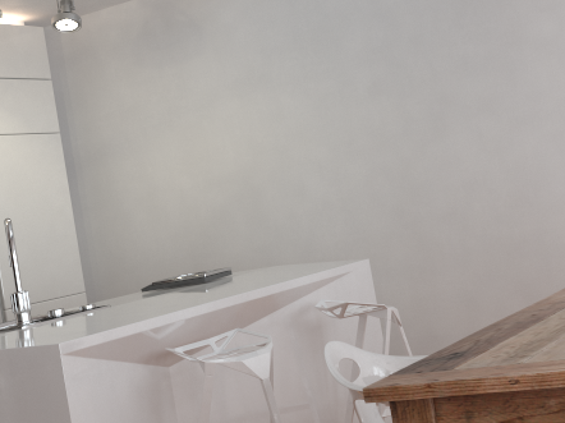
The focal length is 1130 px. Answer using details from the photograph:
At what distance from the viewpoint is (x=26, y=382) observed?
349cm

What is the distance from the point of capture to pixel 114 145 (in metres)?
6.61

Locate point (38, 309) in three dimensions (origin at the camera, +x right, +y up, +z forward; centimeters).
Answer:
(-130, -52, 614)

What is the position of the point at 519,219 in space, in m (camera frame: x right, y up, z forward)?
(1.13, -0.04, 5.41)

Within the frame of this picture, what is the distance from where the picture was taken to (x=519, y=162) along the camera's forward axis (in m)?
5.39

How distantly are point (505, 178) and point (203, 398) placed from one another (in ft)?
7.41

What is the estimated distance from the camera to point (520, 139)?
537cm

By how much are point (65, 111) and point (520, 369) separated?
4.86 meters

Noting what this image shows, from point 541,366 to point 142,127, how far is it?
14.5ft

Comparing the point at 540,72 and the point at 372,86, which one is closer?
the point at 540,72

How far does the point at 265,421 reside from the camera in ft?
14.7

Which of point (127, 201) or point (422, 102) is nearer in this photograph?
point (422, 102)

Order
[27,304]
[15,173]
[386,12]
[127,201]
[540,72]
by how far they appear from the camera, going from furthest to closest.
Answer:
[127,201] > [15,173] > [386,12] > [540,72] > [27,304]

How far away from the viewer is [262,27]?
6044mm

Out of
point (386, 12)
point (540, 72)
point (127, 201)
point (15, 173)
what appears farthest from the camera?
point (127, 201)

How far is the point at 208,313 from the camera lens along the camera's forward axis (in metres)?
4.14

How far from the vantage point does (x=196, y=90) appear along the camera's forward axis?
6.29 m

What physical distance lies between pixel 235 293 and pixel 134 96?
7.99 feet

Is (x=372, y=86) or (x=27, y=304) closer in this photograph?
(x=27, y=304)

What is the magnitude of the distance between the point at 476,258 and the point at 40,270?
7.68ft

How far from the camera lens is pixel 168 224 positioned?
6463 mm

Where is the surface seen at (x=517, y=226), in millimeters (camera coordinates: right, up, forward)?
(1124, -72, 5423)

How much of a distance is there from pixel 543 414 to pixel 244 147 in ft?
13.0
